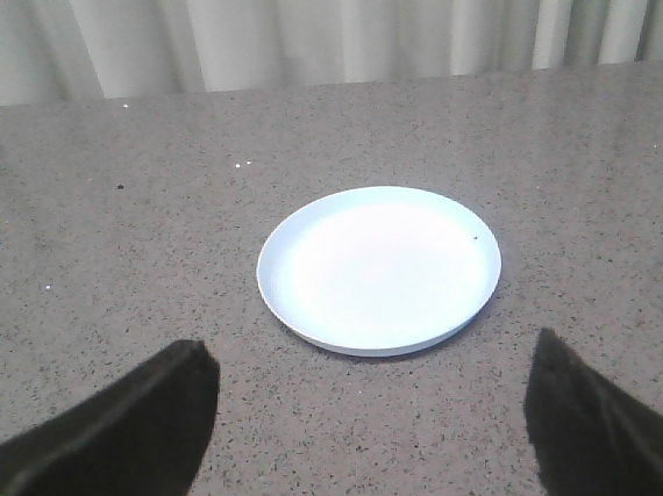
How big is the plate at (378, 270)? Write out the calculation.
True span: about 18.2 cm
Edges: (256, 271), (499, 271)
Span in pixels = 499 - 256 = 243 px
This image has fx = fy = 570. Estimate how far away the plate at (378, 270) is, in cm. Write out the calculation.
Depth = focal length * true span / span in pixels = 570 * 18.2 / 243 = 42.7 cm
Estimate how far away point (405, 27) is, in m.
0.705
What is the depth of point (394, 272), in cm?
45.2
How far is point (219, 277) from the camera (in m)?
0.461
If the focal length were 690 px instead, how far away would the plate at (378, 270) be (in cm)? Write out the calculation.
Depth = focal length * true span / span in pixels = 690 * 18.2 / 243 = 51.7 cm
